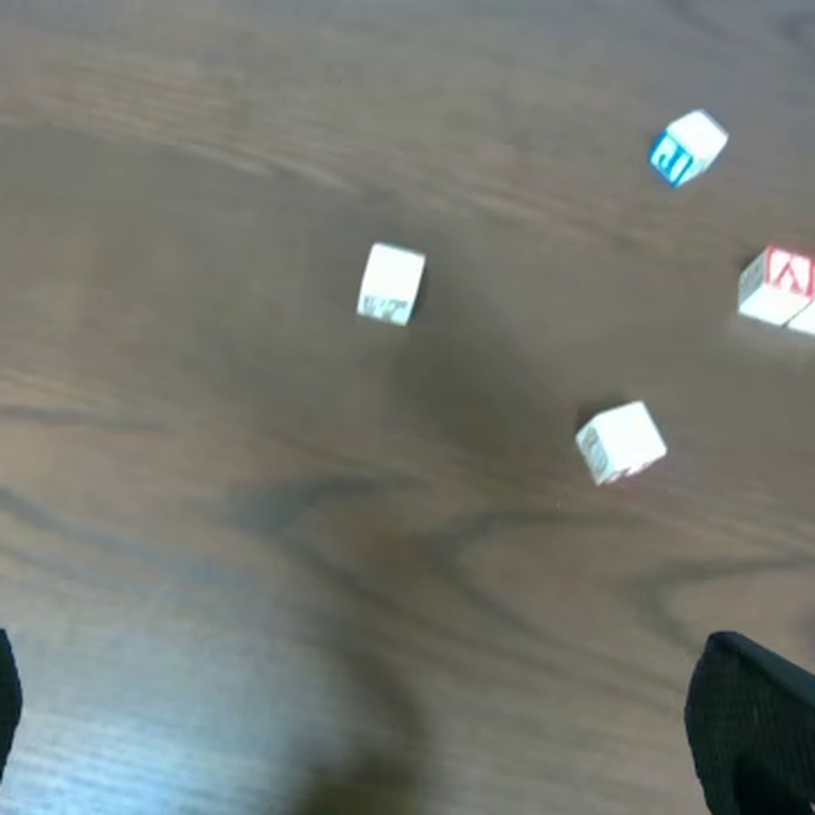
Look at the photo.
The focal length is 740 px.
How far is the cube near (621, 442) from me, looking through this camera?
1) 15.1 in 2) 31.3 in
1) 15.1 in
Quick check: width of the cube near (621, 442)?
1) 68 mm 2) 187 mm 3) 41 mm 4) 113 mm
3) 41 mm
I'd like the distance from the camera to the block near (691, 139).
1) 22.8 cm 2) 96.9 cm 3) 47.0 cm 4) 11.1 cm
3) 47.0 cm
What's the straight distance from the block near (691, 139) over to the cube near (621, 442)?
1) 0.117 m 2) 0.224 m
2) 0.224 m
